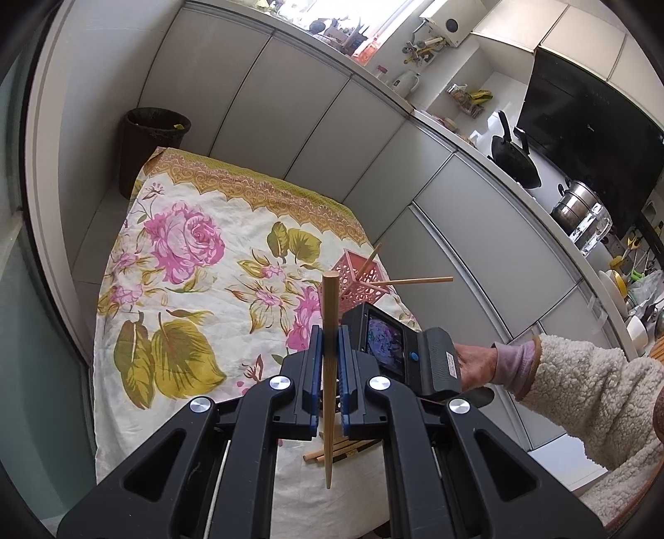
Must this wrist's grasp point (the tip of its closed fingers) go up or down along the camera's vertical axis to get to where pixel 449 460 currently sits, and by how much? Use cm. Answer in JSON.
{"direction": "down", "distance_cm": 2.0}

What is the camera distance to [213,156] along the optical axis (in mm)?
961

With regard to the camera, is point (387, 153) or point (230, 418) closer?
point (230, 418)

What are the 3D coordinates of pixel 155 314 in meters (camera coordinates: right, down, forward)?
(-0.214, 0.052, 0.253)

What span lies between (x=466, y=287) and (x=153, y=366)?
0.94 meters

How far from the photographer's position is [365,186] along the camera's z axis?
1332 millimetres

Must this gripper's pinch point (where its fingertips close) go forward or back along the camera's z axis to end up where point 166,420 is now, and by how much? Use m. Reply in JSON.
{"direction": "forward", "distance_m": 0.051}

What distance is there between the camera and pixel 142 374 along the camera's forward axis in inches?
7.78

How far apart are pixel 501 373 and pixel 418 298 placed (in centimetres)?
79.2

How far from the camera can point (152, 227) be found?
1.060ft

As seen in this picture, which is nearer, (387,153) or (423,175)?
(423,175)

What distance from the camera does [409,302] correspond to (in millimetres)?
1051

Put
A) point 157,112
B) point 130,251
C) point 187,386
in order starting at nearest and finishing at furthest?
1. point 187,386
2. point 130,251
3. point 157,112

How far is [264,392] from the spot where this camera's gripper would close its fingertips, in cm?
6.2

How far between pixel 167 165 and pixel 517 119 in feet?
5.93

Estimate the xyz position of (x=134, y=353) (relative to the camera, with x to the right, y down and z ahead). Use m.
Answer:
(-0.215, 0.089, 0.207)

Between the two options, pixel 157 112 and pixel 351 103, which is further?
pixel 351 103

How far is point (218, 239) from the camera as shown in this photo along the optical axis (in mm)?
402

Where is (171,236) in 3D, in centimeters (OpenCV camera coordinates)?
(-25.0, -5.3, 34.0)

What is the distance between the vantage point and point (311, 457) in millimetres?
242

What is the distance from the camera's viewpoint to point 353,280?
0.38 metres

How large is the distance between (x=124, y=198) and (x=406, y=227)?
3.845 ft

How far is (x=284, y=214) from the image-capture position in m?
0.57

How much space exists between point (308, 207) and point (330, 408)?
58.9 cm

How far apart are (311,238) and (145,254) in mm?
359

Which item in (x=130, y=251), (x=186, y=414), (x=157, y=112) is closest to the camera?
(x=186, y=414)

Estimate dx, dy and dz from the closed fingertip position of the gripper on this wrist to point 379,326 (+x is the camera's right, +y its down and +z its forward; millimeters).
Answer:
(45, 17, 105)
